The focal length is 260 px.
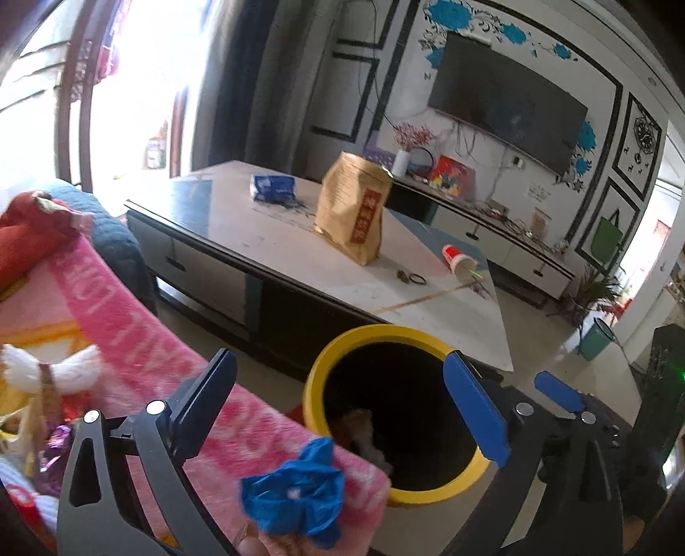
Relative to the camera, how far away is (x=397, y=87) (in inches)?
64.24

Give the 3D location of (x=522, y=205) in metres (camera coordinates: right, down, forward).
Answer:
(1.475, -0.616, 1.705)

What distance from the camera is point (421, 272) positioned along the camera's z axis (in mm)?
726

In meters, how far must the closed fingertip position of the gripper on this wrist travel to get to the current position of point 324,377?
0.191

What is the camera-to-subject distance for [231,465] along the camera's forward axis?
15.0 cm

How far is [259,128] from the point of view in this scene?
1.727m

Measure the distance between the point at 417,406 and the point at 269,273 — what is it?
416mm

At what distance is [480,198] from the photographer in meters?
1.837

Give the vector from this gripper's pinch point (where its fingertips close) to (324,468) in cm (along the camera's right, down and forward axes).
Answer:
(-1.1, 9.4, 1.7)

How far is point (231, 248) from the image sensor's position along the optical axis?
59.6 cm

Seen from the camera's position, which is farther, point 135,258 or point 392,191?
point 392,191

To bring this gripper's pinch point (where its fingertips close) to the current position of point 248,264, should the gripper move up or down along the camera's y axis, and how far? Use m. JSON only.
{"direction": "up", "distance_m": 0.074}

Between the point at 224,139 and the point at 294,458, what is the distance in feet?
6.160

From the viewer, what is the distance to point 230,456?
15.5cm

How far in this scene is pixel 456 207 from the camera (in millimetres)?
1619

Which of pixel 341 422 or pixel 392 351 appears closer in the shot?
pixel 392 351

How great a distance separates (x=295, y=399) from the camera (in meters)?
0.769

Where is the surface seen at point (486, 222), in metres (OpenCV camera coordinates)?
(1.005, -0.407, 1.585)

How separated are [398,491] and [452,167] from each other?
6.897 ft

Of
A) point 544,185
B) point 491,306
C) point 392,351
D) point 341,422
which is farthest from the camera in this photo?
point 544,185

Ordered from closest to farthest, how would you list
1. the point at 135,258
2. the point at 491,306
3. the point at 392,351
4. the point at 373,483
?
1. the point at 373,483
2. the point at 392,351
3. the point at 135,258
4. the point at 491,306

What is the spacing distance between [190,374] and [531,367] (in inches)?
65.58

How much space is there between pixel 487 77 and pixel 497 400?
2.220 m

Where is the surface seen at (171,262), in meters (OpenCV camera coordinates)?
(-0.537, -0.060, 0.711)

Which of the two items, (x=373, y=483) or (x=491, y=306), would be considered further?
(x=491, y=306)

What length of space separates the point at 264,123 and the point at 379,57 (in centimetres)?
109.3

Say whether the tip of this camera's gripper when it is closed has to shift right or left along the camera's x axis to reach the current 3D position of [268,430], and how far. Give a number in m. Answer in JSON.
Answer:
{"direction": "left", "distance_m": 0.058}
